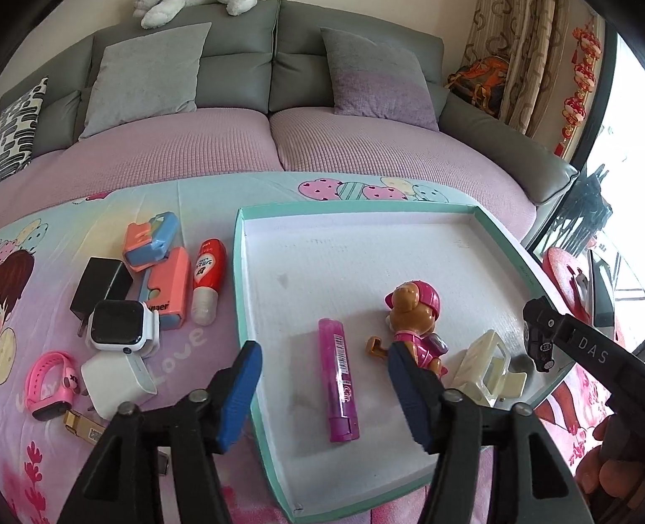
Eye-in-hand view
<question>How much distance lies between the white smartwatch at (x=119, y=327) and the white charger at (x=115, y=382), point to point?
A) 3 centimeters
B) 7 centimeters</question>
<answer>A)</answer>
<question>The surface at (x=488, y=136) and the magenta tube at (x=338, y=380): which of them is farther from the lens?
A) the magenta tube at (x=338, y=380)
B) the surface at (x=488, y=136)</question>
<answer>B)</answer>
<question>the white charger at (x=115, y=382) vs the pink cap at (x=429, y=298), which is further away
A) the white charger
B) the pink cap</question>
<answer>B)</answer>
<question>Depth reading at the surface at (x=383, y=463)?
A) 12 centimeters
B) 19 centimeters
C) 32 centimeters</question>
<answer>A)</answer>
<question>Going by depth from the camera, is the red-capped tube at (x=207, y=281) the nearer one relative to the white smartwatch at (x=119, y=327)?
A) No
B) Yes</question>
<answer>A)</answer>
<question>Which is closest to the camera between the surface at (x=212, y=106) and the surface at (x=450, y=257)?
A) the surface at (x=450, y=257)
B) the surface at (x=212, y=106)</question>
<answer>A)</answer>
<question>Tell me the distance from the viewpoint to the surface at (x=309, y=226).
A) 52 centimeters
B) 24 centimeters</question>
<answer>B)</answer>
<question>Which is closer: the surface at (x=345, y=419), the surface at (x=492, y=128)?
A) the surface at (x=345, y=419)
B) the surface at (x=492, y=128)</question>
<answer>A)</answer>
